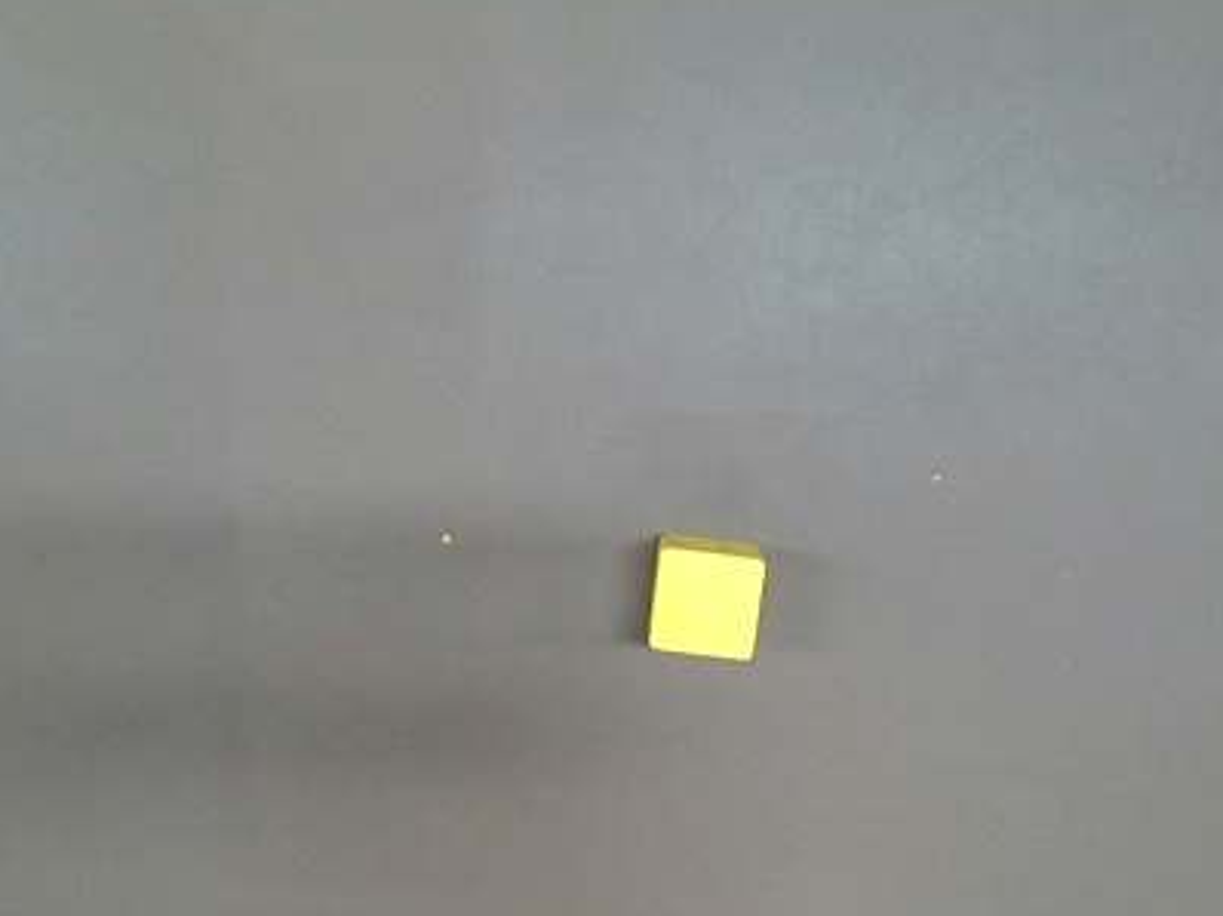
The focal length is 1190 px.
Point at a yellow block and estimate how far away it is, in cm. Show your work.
Location: (705, 588)
Opposite edges: (700, 652), (714, 540)
Size in pixels = √((714 - 700)² + (652 - 540)²) = 113 px
Real size ≈ 5.4 cm
Distance from the camera = focal length × real size / size in pixels = 1190 × 5.4 / 113 = 56.9 cm
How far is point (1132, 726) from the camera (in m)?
0.61
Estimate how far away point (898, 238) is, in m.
0.56
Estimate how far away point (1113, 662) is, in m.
0.60
